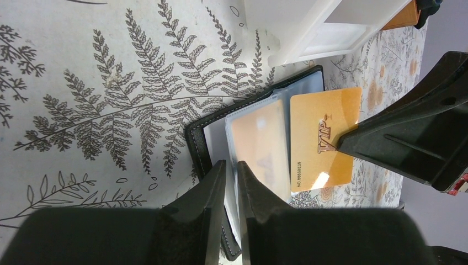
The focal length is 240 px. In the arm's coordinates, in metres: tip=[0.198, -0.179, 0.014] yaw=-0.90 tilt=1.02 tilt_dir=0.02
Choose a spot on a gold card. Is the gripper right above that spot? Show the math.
Gold card: pixel (324, 110)
Spot straight below the gripper: (221, 162)
Offset right in the picture ≈ 0.071 m
Offset up in the picture ≈ 0.033 m
Picture right, in the arm's axes = (cos(yaw), sin(yaw)) = (cos(-0.90), sin(-0.90)) = (0.622, -0.783)
Picture up, in the arm's axes = (-sin(yaw), cos(yaw)) = (0.783, 0.622)
Move = offset right × picture right + offset up × picture up = 0.071 × (0.622, -0.783) + 0.033 × (0.783, 0.622) = (0.070, -0.035) m
Target = tip + move = (0.198, -0.179) + (0.070, -0.035) = (0.268, -0.214) m
Distance to move = √(0.070² + (-0.035)²) = 0.078 m
Lined up (within 0.02 m)? 0.078 ≥ 0.02, so no
